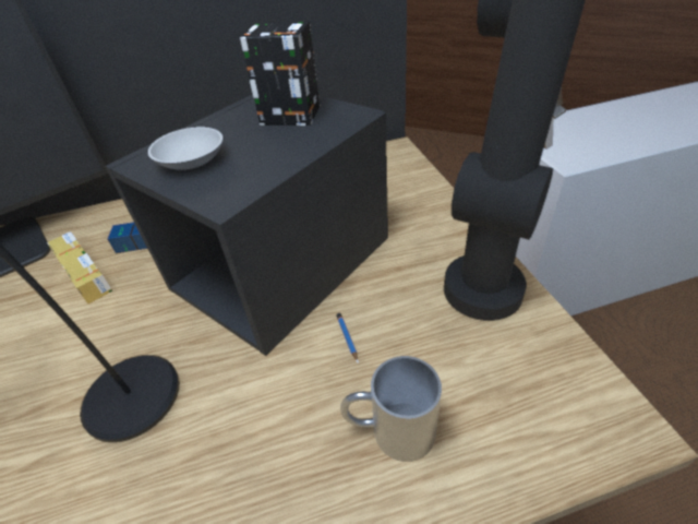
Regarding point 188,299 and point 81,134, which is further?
point 81,134

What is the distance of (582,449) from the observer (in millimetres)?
496

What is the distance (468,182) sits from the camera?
1.749 feet

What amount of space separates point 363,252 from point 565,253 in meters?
0.989

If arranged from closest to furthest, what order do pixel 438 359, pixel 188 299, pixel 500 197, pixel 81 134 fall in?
pixel 500 197 → pixel 438 359 → pixel 188 299 → pixel 81 134

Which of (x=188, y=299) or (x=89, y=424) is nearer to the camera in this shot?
(x=89, y=424)

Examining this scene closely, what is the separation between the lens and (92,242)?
2.808 ft

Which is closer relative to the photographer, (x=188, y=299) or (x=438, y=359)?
(x=438, y=359)

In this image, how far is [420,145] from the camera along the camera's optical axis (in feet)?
9.279

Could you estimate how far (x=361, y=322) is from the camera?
657 mm

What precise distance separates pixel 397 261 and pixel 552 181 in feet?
2.509

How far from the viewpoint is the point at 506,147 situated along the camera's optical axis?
0.497 metres

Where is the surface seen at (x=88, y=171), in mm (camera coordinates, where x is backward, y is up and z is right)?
(-880, 183, -528)

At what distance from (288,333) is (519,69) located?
45.3 centimetres

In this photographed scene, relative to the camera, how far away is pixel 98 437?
53.7 cm

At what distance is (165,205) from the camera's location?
2.163ft

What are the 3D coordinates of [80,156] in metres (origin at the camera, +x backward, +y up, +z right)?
(-0.857, 0.208, -0.531)

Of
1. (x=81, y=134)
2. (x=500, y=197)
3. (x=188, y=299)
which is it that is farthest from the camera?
(x=81, y=134)

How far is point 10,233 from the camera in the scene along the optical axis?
2.902 feet

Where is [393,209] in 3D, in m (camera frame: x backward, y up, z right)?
(-0.863, 0.105, 0.088)

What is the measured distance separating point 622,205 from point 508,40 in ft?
3.764

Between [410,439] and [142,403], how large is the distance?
0.348 m

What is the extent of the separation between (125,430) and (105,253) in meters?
0.413
